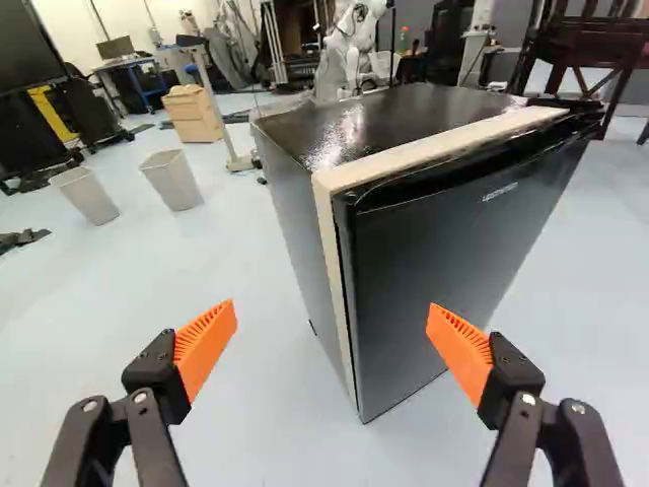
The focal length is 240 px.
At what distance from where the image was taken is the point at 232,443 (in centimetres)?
71.8

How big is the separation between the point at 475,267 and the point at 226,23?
7.594 metres

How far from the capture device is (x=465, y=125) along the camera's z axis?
355 mm

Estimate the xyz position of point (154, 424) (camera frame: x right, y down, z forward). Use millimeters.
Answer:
(-69, 65, 91)

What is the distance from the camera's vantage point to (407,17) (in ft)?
8.179

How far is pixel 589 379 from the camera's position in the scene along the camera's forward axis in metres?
0.754

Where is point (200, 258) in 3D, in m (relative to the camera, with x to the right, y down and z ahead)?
(-0.774, 0.022, 1.389)

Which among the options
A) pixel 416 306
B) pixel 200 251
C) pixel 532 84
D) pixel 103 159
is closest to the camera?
pixel 416 306

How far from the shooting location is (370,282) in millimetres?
323

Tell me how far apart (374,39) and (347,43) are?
0.883 feet

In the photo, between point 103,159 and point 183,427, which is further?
point 103,159

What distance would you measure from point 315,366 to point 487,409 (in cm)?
83.2

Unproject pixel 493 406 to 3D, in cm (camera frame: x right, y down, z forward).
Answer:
(7.3, 7.0, 11.1)

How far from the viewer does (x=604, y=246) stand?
1.180 m

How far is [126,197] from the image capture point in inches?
84.22

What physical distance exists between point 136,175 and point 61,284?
5.338 ft

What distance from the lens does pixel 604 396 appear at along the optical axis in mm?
715

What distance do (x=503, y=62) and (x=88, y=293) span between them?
371.6 centimetres

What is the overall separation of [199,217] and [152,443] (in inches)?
74.60

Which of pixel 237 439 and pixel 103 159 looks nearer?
pixel 237 439

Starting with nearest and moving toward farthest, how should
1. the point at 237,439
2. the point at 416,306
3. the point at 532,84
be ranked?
the point at 416,306, the point at 237,439, the point at 532,84

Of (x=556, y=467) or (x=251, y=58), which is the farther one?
(x=251, y=58)

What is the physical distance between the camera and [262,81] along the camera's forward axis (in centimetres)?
554.2
